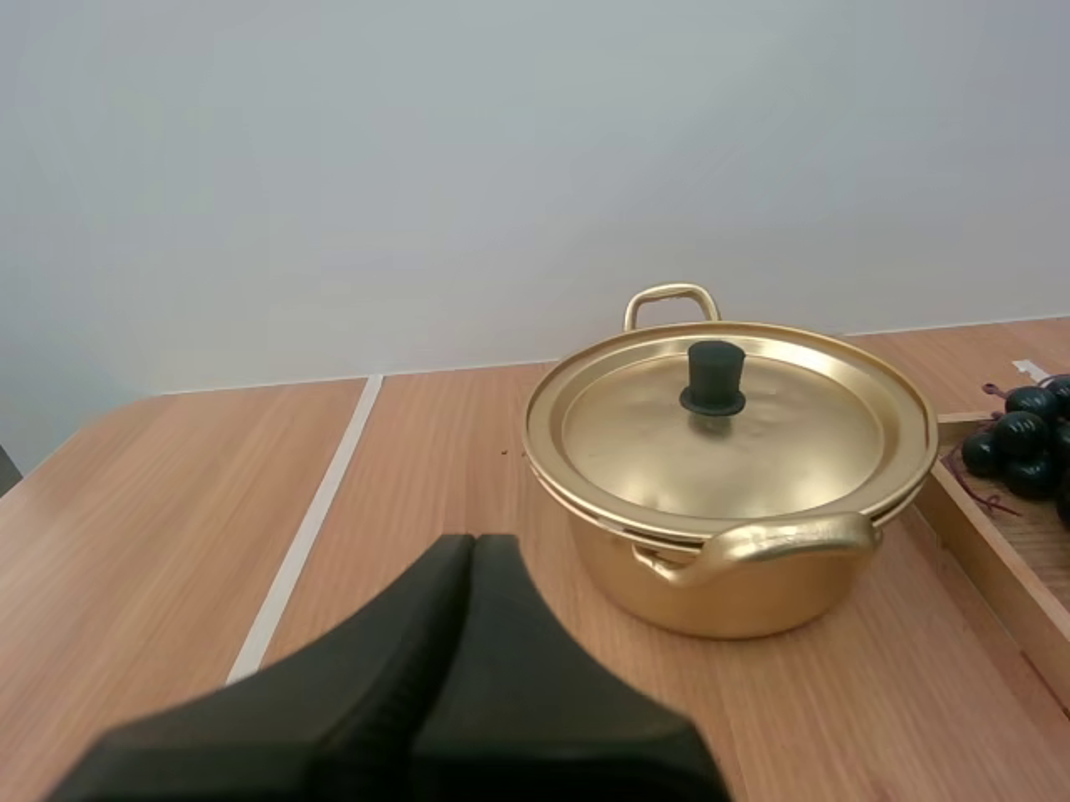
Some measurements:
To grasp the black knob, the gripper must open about 2.0 cm.
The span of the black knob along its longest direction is 3.1 cm.
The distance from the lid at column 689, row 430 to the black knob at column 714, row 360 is 3.1 cm.
